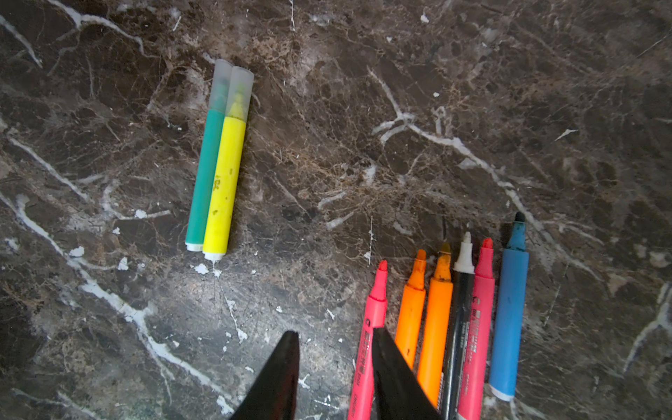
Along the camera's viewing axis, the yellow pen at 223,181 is 17.1 cm out.
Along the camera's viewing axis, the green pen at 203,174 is 17.3 cm out.
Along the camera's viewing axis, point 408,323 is 16.7 cm out.
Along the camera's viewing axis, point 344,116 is 18.4 cm out.
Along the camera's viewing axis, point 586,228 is 17.8 cm out.
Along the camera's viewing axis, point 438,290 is 16.6 cm out.
